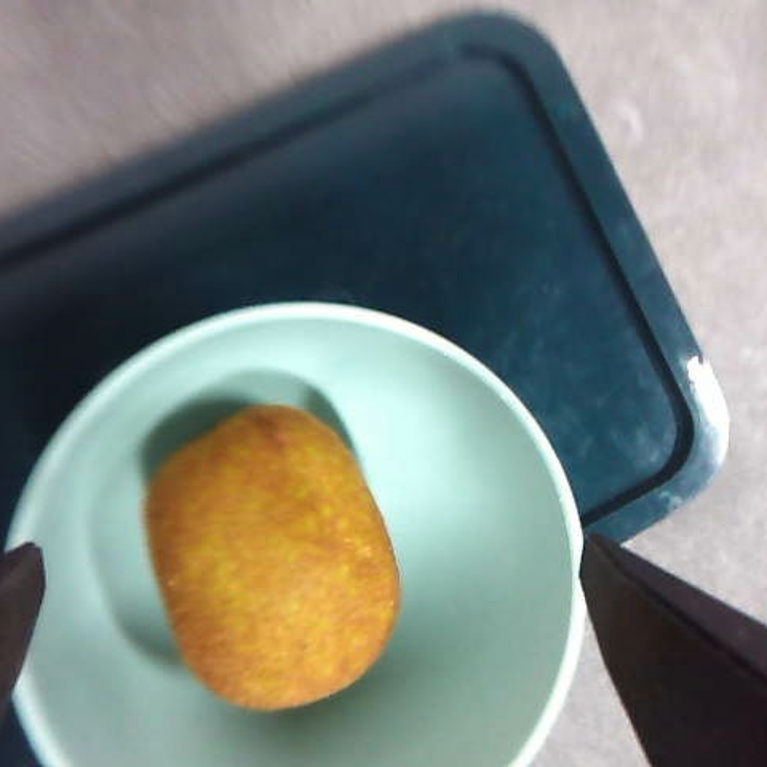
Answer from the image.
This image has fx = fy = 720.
(1) Would you say the orange-brown fruit at column 277, row 571 is wider than 0.02m? (Y/N)
Solution: Y
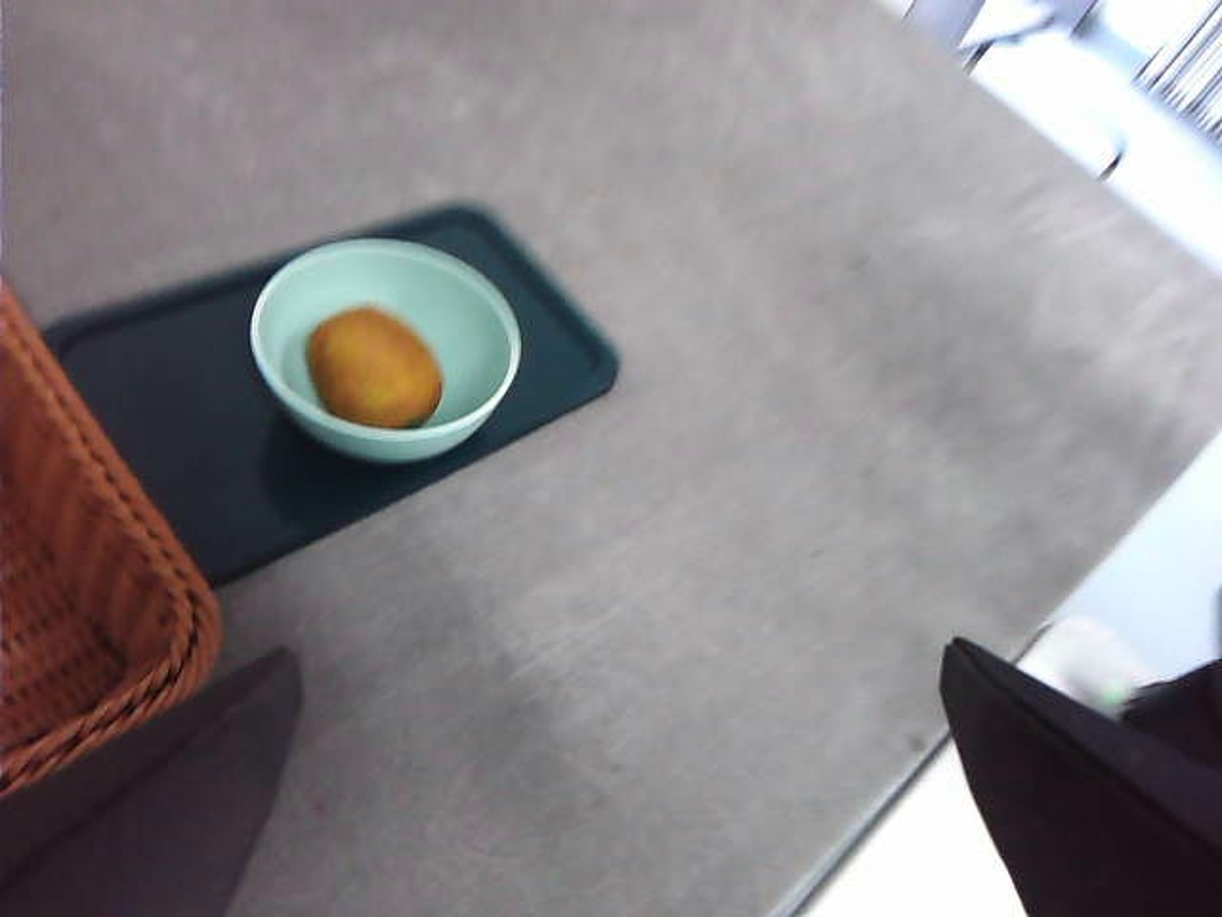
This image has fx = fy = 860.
(2) Would you say the mint-green bowl at column 443, row 297 is wider than 0.3m? (Y/N)
Solution: N
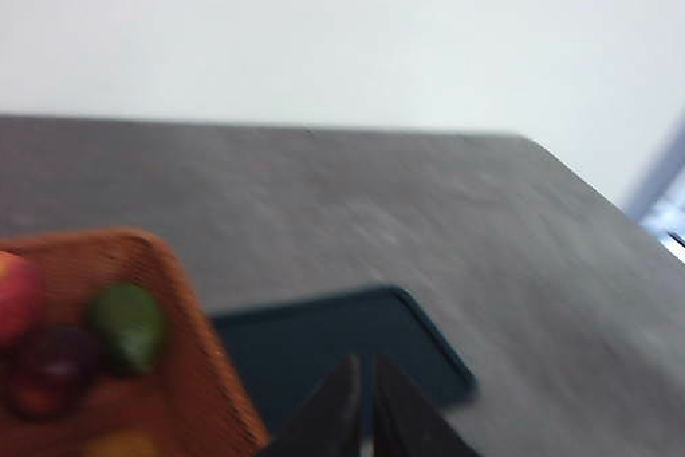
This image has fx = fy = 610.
(3) Would you say the dark red fruit at column 56, row 359 is wider than 0.09m? (Y/N)
Solution: N
